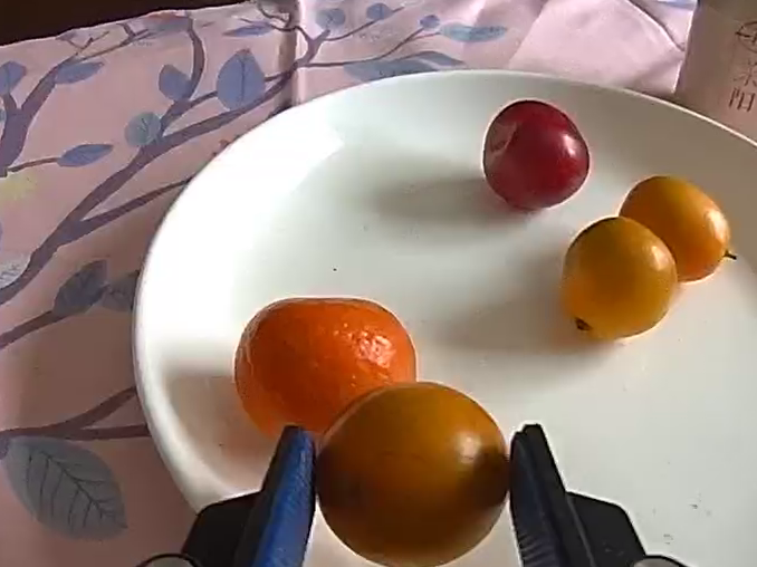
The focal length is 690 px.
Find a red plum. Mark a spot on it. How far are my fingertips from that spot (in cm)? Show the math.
Where the fingertips would meet: at (408, 457), depth ≈ 13.1 cm
Red plum: at (536, 155), depth ≈ 24.1 cm
Ahead = object depth − fingertip depth = 24.1 − 13.1 = 11.0 cm
Right of the fingertips ≈ 4.6 cm
Down from the fingertips ≈ -7.9 cm
Total distance = √(ahead² + right² + down²) = √(11.0² + 4.6² + (-7.9)²) = 14.3 cm
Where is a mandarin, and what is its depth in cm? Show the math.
Pixel: (322, 359)
Edge pixels: (241, 405), (390, 312)
Apparent size = √((390 − 241)² + (405 − 312)²) = 176 px
Actual size ≈ 4.2 cm
Distance = focal length × actual size ÷ apparent size = 690 × 4.2 ÷ 176 = 16.5 cm
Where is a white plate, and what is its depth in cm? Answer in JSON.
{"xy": [699, 469], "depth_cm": 18.0}
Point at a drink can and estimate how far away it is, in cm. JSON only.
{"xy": [749, 50], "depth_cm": 28.4}
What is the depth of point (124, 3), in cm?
86.4
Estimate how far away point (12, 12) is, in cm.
81.0
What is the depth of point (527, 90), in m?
0.290
